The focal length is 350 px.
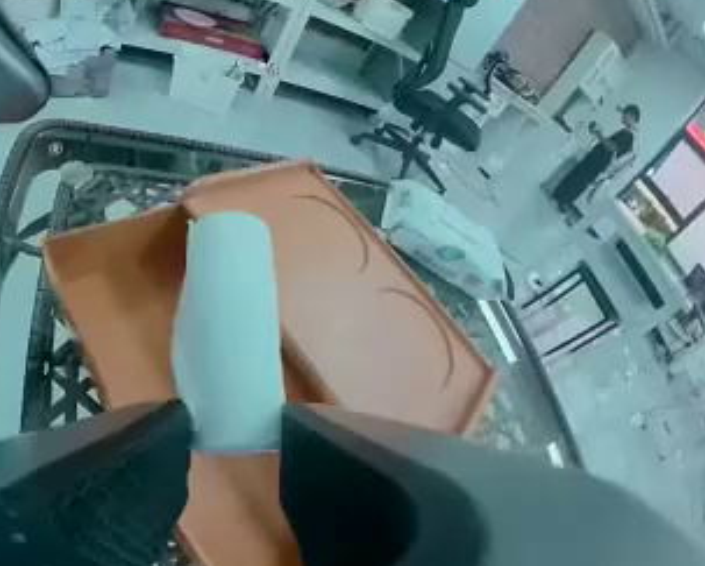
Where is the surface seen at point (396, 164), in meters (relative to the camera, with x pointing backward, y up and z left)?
(-2.366, 0.791, -0.324)

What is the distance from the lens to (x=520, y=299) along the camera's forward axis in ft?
7.207

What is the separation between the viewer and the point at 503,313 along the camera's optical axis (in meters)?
0.530

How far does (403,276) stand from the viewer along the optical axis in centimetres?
30.4

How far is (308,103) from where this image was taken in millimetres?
2183

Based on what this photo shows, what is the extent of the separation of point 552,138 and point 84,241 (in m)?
4.735

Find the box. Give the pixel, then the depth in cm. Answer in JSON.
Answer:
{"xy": [375, 315], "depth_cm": 26.2}

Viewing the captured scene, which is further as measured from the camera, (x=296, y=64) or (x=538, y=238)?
(x=538, y=238)

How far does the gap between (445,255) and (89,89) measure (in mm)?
1596

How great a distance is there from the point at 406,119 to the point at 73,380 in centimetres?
288.7

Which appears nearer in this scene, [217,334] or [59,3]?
[217,334]

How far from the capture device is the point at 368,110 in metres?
2.677

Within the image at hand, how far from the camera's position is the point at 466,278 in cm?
46.8

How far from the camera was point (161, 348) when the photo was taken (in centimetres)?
21.0

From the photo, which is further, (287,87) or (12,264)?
(287,87)

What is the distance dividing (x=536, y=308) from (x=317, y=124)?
5.901ft

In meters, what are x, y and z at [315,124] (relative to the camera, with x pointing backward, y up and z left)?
(-2.063, 0.985, 0.194)

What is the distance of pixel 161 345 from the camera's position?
21.0 centimetres
